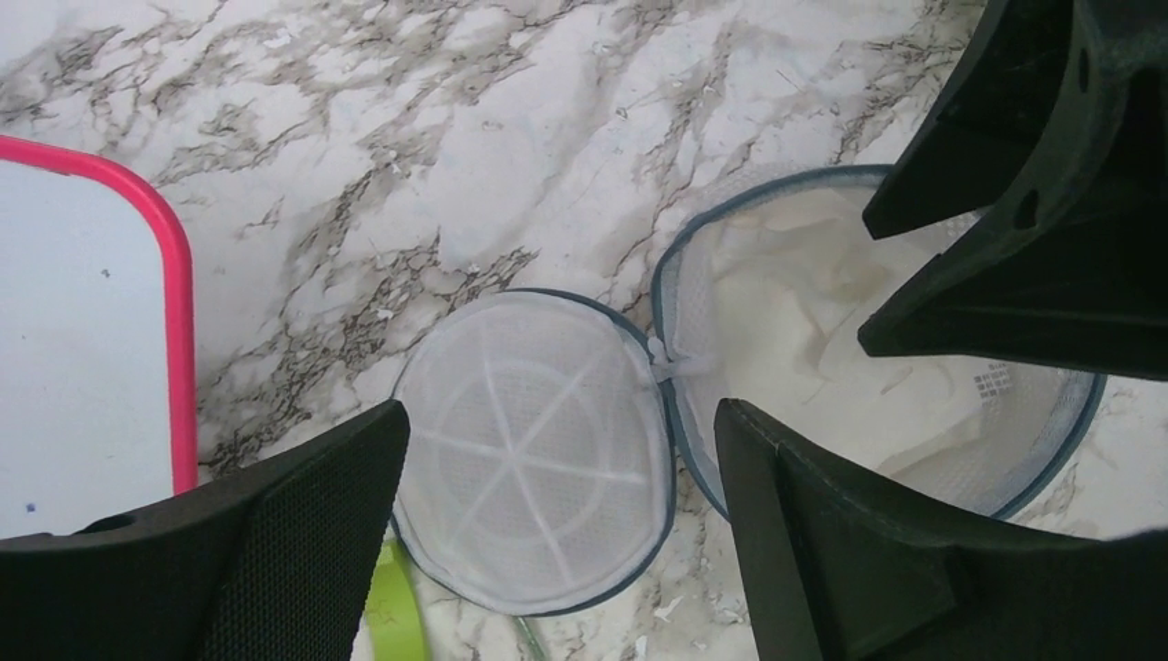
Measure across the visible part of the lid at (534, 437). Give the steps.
Real span ≈ 15.7 cm
Endpoints: (534, 291), (534, 613)
Span in pixels = 613 − 291 = 322 px
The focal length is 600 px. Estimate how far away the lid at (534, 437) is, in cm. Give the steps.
Distance from the camera = focal length × real span ÷ span in pixels = 600 × 15.7 ÷ 322 = 29.3 cm
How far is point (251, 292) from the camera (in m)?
0.328
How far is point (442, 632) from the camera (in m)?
0.308
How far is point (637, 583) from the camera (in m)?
0.320
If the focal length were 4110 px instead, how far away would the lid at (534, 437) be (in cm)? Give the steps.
Distance from the camera = focal length × real span ÷ span in pixels = 4110 × 15.7 ÷ 322 = 200.4 cm
